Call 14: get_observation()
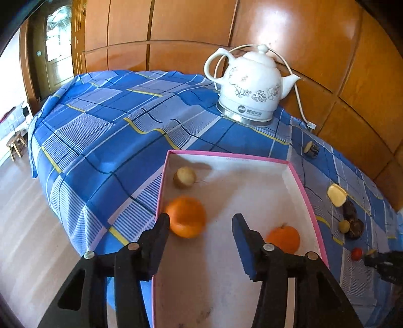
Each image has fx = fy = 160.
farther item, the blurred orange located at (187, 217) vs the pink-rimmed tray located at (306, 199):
pink-rimmed tray
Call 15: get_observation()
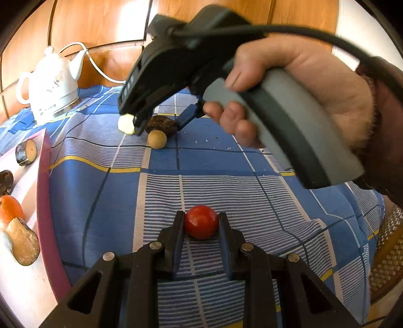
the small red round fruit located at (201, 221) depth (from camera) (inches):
4.1
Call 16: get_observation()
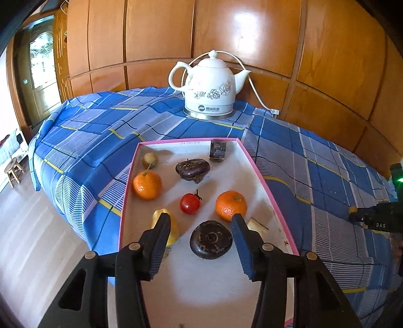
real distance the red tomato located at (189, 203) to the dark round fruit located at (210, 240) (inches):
2.1
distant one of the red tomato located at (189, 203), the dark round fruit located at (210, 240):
red tomato
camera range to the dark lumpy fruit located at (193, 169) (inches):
8.4
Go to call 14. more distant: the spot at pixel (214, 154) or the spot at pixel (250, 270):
spot at pixel (214, 154)
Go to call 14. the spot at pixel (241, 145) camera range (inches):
10.7
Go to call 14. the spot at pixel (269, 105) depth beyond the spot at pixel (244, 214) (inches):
4.7
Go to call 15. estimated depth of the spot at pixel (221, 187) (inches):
6.3
